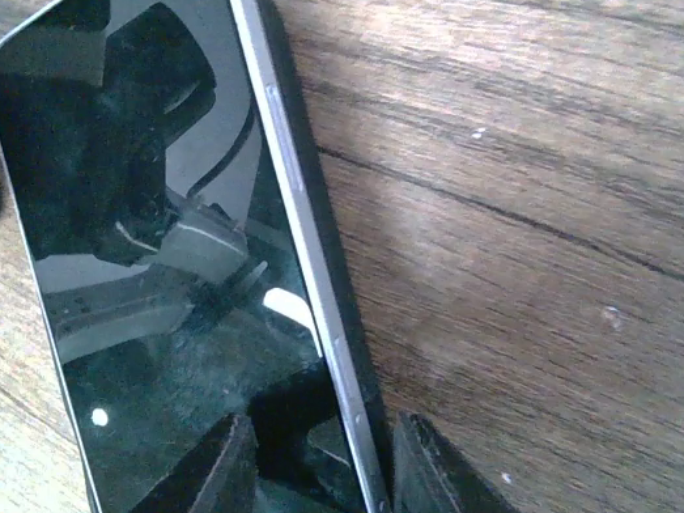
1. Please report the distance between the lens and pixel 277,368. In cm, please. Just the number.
9.1
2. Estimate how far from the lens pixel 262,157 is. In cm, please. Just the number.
8.8
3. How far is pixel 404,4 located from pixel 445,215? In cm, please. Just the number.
4.2
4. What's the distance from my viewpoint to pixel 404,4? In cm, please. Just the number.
10.0
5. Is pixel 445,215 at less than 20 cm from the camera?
yes
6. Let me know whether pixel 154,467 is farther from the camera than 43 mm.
yes
